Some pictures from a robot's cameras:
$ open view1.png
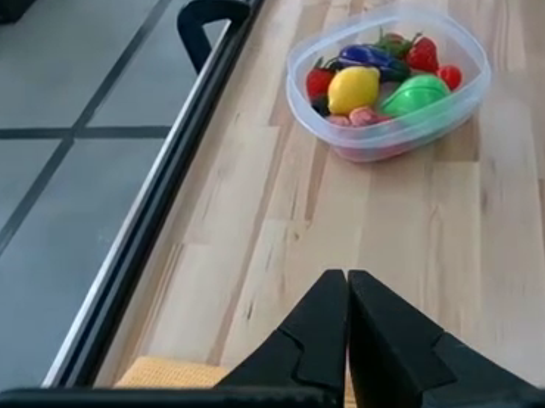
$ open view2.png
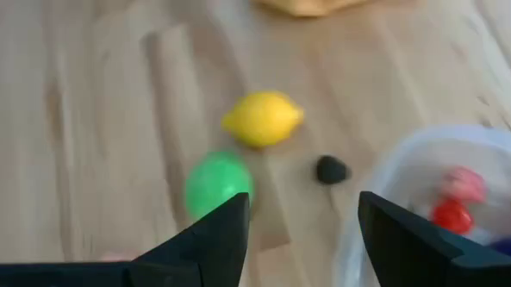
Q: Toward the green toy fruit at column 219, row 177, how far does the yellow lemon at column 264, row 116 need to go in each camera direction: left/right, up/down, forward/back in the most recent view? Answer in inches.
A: 1.2 inches to the left, 1.7 inches down, 0.6 inches back
